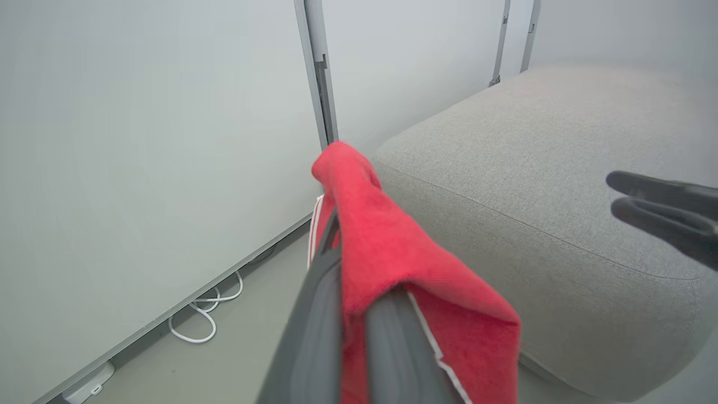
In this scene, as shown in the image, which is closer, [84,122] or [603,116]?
[84,122]

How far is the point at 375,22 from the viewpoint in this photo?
2.506 ft

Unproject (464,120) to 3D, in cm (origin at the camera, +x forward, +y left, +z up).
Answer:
(60.3, -23.2, 16.2)

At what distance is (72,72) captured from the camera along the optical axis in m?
0.38

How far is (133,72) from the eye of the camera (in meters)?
0.44

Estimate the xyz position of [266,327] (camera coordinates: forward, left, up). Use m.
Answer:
(0.645, 0.220, -0.319)

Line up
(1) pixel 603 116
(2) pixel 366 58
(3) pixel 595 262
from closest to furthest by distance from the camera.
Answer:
(3) pixel 595 262 < (1) pixel 603 116 < (2) pixel 366 58

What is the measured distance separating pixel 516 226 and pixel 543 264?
57 millimetres

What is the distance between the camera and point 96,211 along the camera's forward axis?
0.46 meters

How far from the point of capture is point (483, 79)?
1.37 metres

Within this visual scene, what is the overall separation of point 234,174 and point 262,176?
0.07 meters

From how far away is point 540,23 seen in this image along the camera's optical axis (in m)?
1.21

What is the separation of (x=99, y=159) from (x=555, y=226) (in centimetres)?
70.3

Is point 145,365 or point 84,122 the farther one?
point 145,365

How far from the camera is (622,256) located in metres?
0.30

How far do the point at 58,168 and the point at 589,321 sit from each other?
78.4 centimetres

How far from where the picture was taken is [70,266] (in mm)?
456

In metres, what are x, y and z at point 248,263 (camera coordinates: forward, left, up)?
(0.807, 0.329, -0.207)

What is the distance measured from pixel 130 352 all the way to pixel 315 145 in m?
0.68

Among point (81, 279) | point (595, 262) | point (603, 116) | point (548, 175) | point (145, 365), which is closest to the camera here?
point (595, 262)

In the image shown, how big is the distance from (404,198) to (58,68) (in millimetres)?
570

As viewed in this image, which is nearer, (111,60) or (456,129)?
(111,60)

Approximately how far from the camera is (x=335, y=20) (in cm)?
67.5
